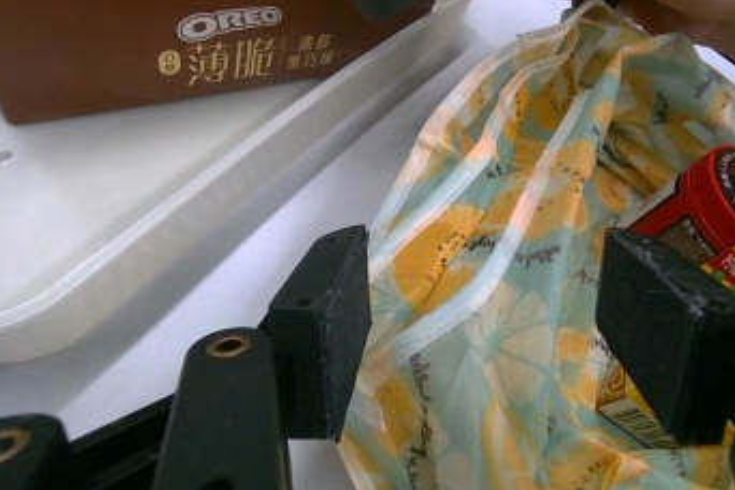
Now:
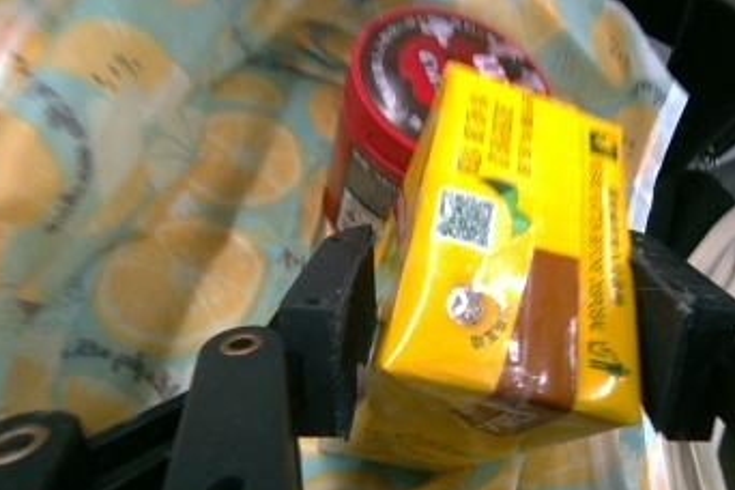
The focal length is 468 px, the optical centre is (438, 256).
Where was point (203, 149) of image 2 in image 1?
hidden
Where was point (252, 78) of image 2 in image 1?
hidden
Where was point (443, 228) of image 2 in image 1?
out of view
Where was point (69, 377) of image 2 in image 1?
hidden
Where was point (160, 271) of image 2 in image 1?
hidden
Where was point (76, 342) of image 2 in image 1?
hidden
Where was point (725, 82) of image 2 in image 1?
out of view
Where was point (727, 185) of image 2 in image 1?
out of view
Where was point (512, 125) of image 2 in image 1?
out of view
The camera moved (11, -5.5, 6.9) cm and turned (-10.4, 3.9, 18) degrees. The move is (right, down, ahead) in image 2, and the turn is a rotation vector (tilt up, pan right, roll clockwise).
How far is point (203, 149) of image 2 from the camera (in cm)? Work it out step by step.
In image 1: hidden, so can't triangulate
Estimated depth ≈ 18.4 cm
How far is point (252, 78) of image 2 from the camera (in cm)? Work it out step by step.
In image 1: hidden, so can't triangulate
Estimated depth ≈ 20.7 cm
